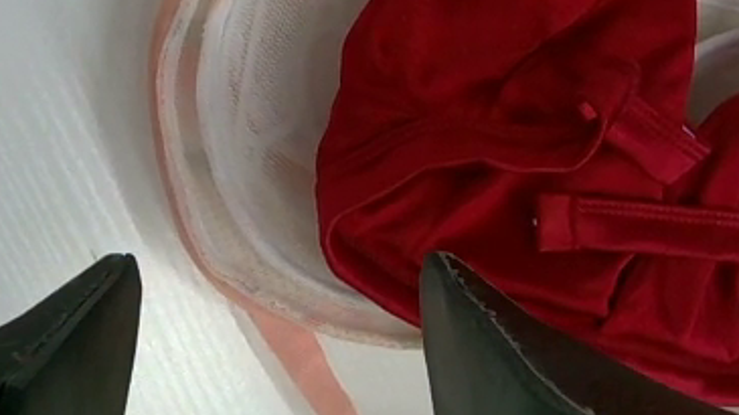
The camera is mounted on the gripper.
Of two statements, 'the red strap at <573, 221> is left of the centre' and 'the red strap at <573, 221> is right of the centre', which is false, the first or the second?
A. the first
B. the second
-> A
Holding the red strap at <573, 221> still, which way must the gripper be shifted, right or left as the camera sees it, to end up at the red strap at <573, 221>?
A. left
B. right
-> B
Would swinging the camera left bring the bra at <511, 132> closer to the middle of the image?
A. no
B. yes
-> A
